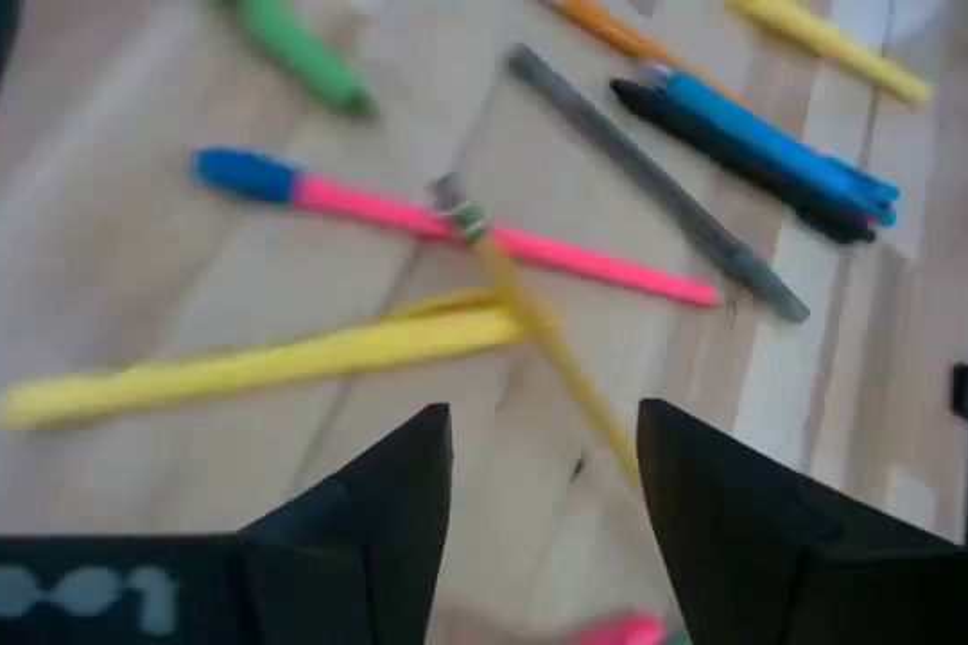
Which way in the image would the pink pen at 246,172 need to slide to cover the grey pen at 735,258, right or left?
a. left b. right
b. right
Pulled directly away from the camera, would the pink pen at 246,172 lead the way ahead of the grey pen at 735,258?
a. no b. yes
a. no
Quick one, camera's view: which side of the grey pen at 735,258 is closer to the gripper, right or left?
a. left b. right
a. left
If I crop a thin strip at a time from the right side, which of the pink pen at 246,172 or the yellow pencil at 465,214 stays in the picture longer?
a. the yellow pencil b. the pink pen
b. the pink pen
